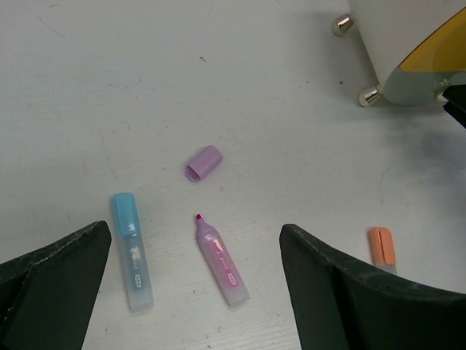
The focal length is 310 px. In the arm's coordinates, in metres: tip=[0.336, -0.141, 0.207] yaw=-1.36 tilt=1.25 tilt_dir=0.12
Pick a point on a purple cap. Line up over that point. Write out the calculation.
Purple cap: pixel (209, 157)
Going straight down, the gripper lands at: (156, 272)
Gap right in the picture: about 0.051 m
Gap up in the picture: about 0.126 m
Picture right, in the arm's axes = (cos(yaw), sin(yaw)) = (cos(-1.36), sin(-1.36)) = (0.209, -0.978)
Picture up, in the arm's axes = (-sin(yaw), cos(yaw)) = (0.978, 0.209)
Move = gap right * picture right + gap up * picture up = 0.051 * (0.209, -0.978) + 0.126 * (0.978, 0.209) = (0.134, -0.024) m
New position = tip + move = (0.336, -0.141) + (0.134, -0.024) = (0.470, -0.165) m
Length of the move = sqrt(0.134^2 + (-0.024)^2) = 0.136 m
Lined up before the move (within 0.02 m)? 0.136 >= 0.02, so no
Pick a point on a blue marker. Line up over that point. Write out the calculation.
Blue marker: pixel (136, 277)
Going straight down, the gripper lands at: (156, 272)
Gap right in the picture: about -0.020 m
Gap up in the picture: about -0.006 m
Picture right, in the arm's axes = (cos(yaw), sin(yaw)) = (cos(-1.36), sin(-1.36)) = (0.209, -0.978)
Picture up, in the arm's axes = (-sin(yaw), cos(yaw)) = (0.978, 0.209)
Move = gap right * picture right + gap up * picture up = -0.020 * (0.209, -0.978) + (-0.006) * (0.978, 0.209) = (-0.010, 0.018) m
New position = tip + move = (0.336, -0.141) + (-0.010, 0.018) = (0.326, -0.123) m
Length of the move = sqrt((-0.010)^2 + 0.018^2) = 0.021 m
Lined up before the move (within 0.02 m)? 0.021 >= 0.02, so no
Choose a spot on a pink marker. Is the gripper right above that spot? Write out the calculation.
Pink marker: pixel (219, 259)
Going straight down, the gripper lands at: (156, 272)
Gap right in the picture: about 0.062 m
Gap up in the picture: about 0.014 m
Picture right, in the arm's axes = (cos(yaw), sin(yaw)) = (cos(-1.36), sin(-1.36)) = (0.209, -0.978)
Picture up, in the arm's axes = (-sin(yaw), cos(yaw)) = (0.978, 0.209)
Move = gap right * picture right + gap up * picture up = 0.062 * (0.209, -0.978) + 0.014 * (0.978, 0.209) = (0.027, -0.058) m
New position = tip + move = (0.336, -0.141) + (0.027, -0.058) = (0.363, -0.199) m
Length of the move = sqrt(0.027^2 + (-0.058)^2) = 0.064 m
Lined up (within 0.02 m)? 0.064 >= 0.02, so no
